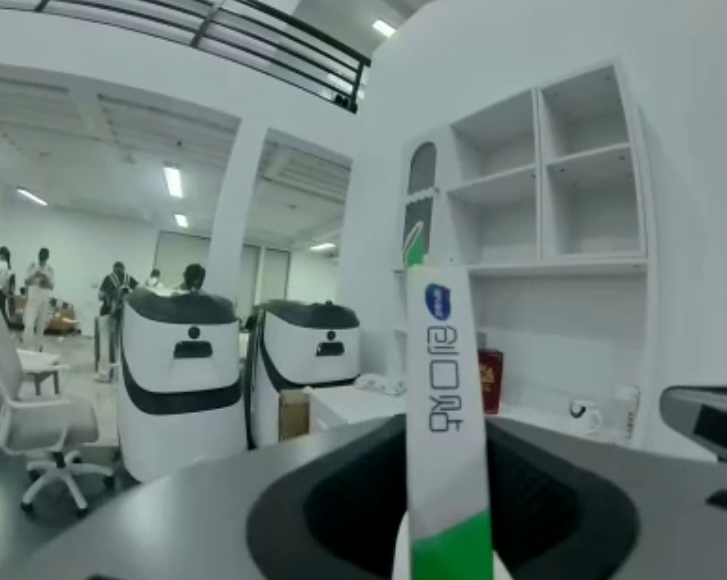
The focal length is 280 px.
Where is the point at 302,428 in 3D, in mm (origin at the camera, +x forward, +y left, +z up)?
(1211, 283, -598)

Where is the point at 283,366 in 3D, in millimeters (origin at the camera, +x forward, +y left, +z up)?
(1522, 429, -400)

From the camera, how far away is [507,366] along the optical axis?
1.028m

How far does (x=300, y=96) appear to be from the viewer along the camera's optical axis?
221.6 cm

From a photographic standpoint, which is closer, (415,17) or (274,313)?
(274,313)

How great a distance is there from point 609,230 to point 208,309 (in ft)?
5.490

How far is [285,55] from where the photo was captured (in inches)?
91.65

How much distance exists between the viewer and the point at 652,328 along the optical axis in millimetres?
452

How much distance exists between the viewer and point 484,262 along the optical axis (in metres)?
1.159

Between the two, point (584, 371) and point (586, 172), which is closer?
point (586, 172)

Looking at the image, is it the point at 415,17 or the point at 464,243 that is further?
the point at 415,17

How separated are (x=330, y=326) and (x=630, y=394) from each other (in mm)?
1399

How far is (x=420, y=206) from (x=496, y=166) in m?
0.406

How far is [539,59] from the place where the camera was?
3.129ft

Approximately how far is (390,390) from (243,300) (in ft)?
16.457

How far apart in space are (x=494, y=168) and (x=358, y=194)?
4.451 ft

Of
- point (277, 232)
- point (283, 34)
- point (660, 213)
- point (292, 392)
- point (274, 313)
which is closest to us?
point (660, 213)

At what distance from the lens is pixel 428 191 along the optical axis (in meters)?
1.146

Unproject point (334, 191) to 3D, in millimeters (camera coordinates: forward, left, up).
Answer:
(3669, 411, 1283)

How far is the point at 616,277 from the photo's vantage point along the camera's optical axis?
2.249 ft

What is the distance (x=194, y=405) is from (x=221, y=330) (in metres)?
0.364

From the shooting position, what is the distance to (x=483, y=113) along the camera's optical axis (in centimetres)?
95.4

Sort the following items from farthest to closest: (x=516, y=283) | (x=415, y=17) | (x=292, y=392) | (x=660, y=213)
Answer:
1. (x=415, y=17)
2. (x=292, y=392)
3. (x=516, y=283)
4. (x=660, y=213)
